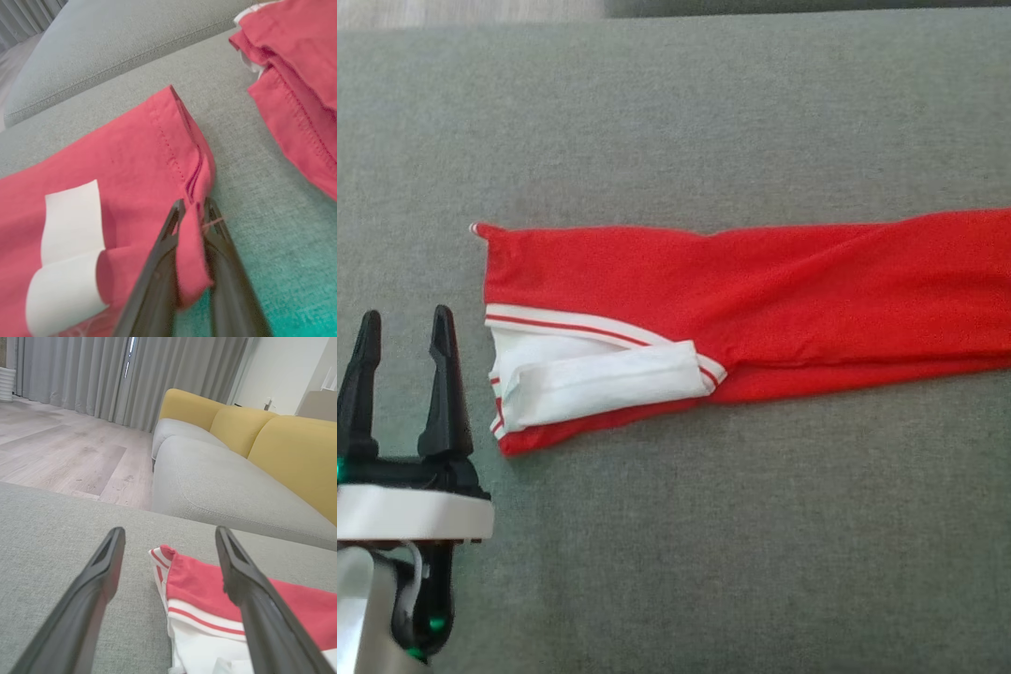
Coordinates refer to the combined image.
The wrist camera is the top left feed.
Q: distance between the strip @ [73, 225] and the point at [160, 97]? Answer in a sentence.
The actual distance between the strip @ [73, 225] and the point at [160, 97] is close to 8.0 cm.

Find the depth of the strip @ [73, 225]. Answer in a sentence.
The camera is separated from the strip @ [73, 225] by 10.5 cm.

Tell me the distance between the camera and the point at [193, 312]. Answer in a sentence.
From where the picture was taken, the point at [193, 312] is about 7.9 cm away.

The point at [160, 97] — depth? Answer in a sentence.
The camera sees the point at [160, 97] at a depth of 13.2 cm.

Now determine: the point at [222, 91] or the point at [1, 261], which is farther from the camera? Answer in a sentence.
Given the point at [222, 91] and the point at [1, 261], the farther one from the lens is the point at [222, 91].

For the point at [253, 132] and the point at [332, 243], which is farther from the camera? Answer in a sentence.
Between the point at [253, 132] and the point at [332, 243], the more distant from the lens is the point at [253, 132].

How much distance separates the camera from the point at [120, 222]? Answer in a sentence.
The range from the camera to the point at [120, 222] is 10.8 cm.

